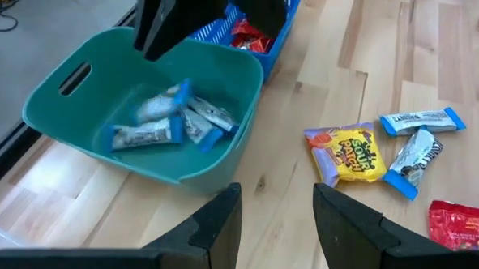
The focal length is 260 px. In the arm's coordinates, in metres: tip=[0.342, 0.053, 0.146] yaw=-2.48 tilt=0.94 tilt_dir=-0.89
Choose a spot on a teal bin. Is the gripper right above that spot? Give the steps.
Teal bin: pixel (70, 116)
Where the gripper would land: (271, 263)
Offset right in the image ≈ -0.211 m
Offset up in the image ≈ 0.140 m
Image right, in the arm's axes = (cos(yaw), sin(yaw)) = (cos(-2.48), sin(-2.48)) = (-0.789, -0.614)
Image up, in the arm's axes = (-sin(yaw), cos(yaw)) = (0.614, -0.789)
Move = offset right * image right + offset up * image up = -0.211 * (-0.789, -0.614) + 0.140 * (0.614, -0.789) = (0.252, 0.019) m
Goal = tip + move = (0.342, 0.053) + (0.252, 0.019) = (0.594, 0.072) m
Length of the move = sqrt(0.252^2 + 0.019^2) = 0.253 m
Lined up (within 0.02 m)? 0.253 >= 0.02, so no
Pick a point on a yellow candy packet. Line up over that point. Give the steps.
Yellow candy packet: pixel (346, 154)
Where the gripper would land: (271, 263)
Offset right in the image ≈ 0.082 m
Offset up in the image ≈ 0.102 m
Image right, in the arm's axes = (cos(yaw), sin(yaw)) = (cos(-2.48), sin(-2.48)) = (-0.789, -0.614)
Image up, in the arm's axes = (-sin(yaw), cos(yaw)) = (0.614, -0.789)
Move = offset right * image right + offset up * image up = 0.082 * (-0.789, -0.614) + 0.102 * (0.614, -0.789) = (-0.002, -0.131) m
Goal = tip + move = (0.342, 0.053) + (-0.002, -0.131) = (0.340, -0.078) m
Length of the move = sqrt((-0.002)^2 + (-0.131)^2) = 0.131 m
Lined up before moving (within 0.02 m)? 0.131 >= 0.02, so no
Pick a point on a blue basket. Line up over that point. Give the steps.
Blue basket: pixel (215, 32)
Where the gripper would land: (271, 263)
Offset right in the image ≈ -0.068 m
Offset up in the image ≈ 0.296 m
Image right, in the arm's axes = (cos(yaw), sin(yaw)) = (cos(-2.48), sin(-2.48)) = (-0.789, -0.614)
Image up, in the arm's axes = (-sin(yaw), cos(yaw)) = (0.614, -0.789)
Move = offset right * image right + offset up * image up = -0.068 * (-0.789, -0.614) + 0.296 * (0.614, -0.789) = (0.235, -0.192) m
Goal = tip + move = (0.342, 0.053) + (0.235, -0.192) = (0.577, -0.139) m
Length of the move = sqrt(0.235^2 + (-0.192)^2) = 0.303 m
Lined up before moving (within 0.02 m)? 0.303 >= 0.02, so no
